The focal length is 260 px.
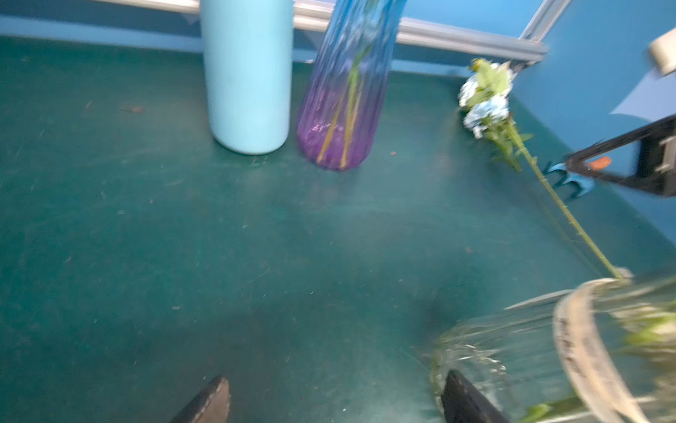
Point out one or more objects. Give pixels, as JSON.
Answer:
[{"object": "clear glass vase", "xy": [532, 360]}]

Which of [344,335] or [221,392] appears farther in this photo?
[344,335]

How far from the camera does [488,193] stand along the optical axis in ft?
1.356

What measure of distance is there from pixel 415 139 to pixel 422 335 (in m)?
0.302

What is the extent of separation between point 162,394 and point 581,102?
0.832 metres

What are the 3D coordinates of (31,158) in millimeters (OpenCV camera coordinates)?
(-293, -47, 249)

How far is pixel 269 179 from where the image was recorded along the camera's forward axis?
1.015 feet

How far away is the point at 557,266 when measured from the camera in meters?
0.359

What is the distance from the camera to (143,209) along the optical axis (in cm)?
24.8

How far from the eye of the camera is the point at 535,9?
613mm

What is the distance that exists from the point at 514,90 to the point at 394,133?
47.2cm

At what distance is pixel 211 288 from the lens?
0.732 ft

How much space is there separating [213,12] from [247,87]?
58mm

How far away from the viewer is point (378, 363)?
0.731 ft

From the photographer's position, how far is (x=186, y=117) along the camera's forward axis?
0.332m

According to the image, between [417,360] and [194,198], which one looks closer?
[417,360]

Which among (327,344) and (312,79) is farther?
(312,79)

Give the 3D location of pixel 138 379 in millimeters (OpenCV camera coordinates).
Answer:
(-141, 111, 176)
